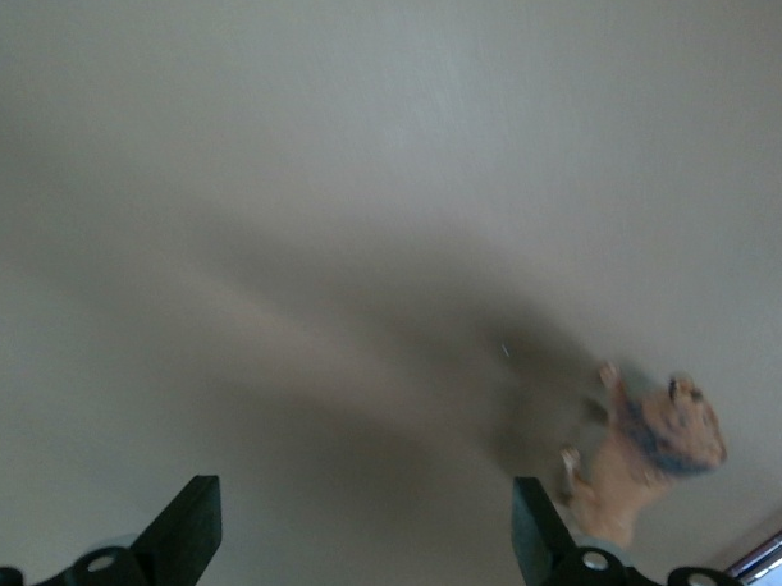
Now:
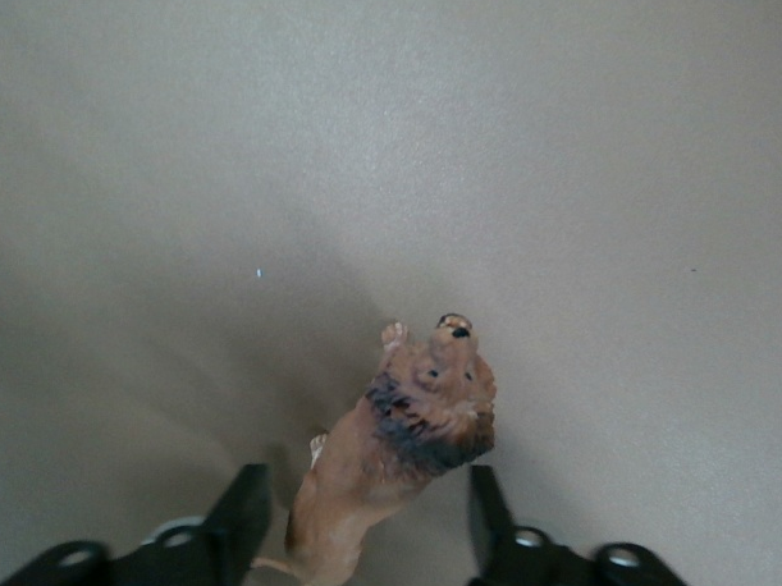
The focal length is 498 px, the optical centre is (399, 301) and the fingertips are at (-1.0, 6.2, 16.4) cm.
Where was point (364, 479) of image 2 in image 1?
[637, 488]
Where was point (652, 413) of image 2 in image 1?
out of view
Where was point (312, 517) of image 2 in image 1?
[602, 513]
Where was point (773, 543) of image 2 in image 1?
out of view
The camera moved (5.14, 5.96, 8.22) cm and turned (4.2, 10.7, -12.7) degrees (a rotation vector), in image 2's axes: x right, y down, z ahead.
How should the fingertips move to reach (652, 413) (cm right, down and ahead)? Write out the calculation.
Match in image 1: out of view, so can't triangulate
Depth by eye ~ 19.5 cm
Right of the camera = (x - centre x) * depth / focal length = (652 - 399) * 19.5 / 498 = 9.9 cm
Down from the camera = (y - centre y) * depth / focal length = (413 - 301) * 19.5 / 498 = 4.4 cm
From the fingertips = (right, down, depth) - fingertips = (9.9, 4.4, 19.5) - (-1.0, 6.2, 16.4) = (10.9, -1.8, 3.1) cm
Would the fingertips close on that exact spot? no
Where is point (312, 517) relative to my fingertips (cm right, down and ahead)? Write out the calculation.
Match in image 1: (602, 513)
Lens distortion: small
With the camera's turn undone = (602, 513) rotated by (-4.2, -10.7, 12.7) degrees = (452, 575)
Disparity in x = 452 - 312 = 140 px
Pixels from centre = 452 - 399 = 53 px
Depth = (focal length * move right - pixels from centre * move ahead) / disparity = (498 * 5.14 - 53 * 8.22) / 140 = (2559.72 - 435.66) / 140 = 2124.06 / 140 = 15.2 cm
Right of the camera = (x - centre x) * depth / focal length = (312 - 399) * 15.2 / 498 = -2.7 cm
Down from the camera = (y - centre y) * depth / focal length = (517 - 301) * 15.2 / 498 = 6.6 cm
From the fingertips = (right, down, depth) - fingertips = (-2.7, 6.6, 15.2) - (-1.0, 6.2, 16.4) = (-1.7, 0.4, -1.2) cm
Would the fingertips close on that exact spot? yes
